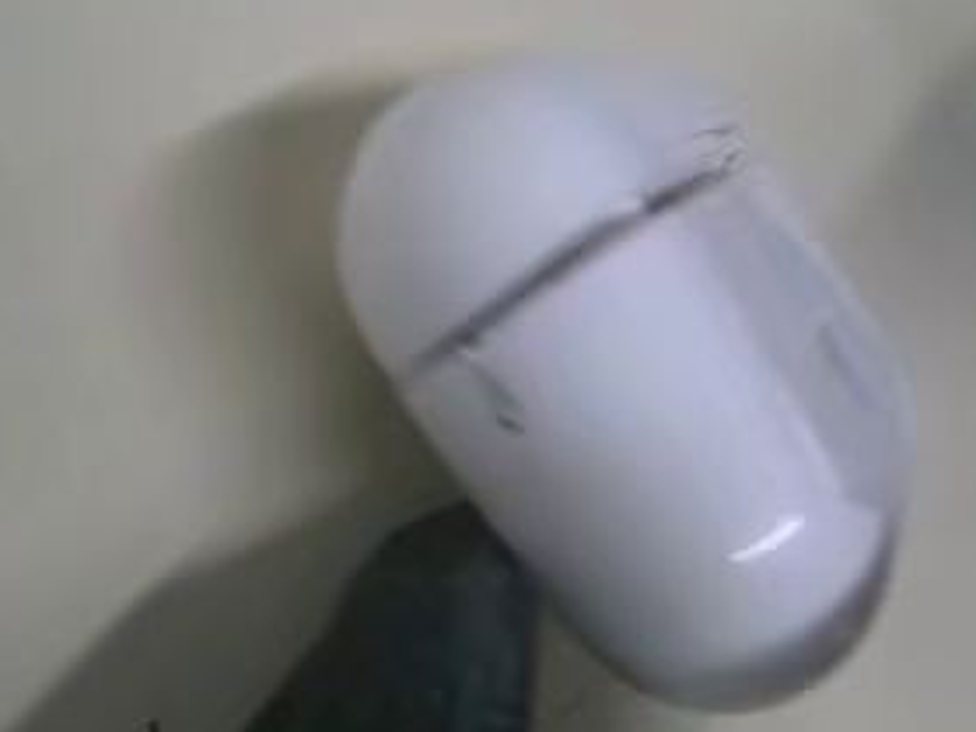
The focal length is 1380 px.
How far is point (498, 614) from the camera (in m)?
0.076
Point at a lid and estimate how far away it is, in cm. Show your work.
Position in the image: (501, 166)
Edge pixels: (344, 274), (652, 74)
Apparent size = √((652 - 344)² + (274 - 74)²) = 367 px
Physical size ≈ 2.2 cm
Distance from the camera = focal length · physical size / apparent size = 1380 · 2.2 / 367 = 8.3 cm
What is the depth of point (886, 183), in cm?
17.6
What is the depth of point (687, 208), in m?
0.078
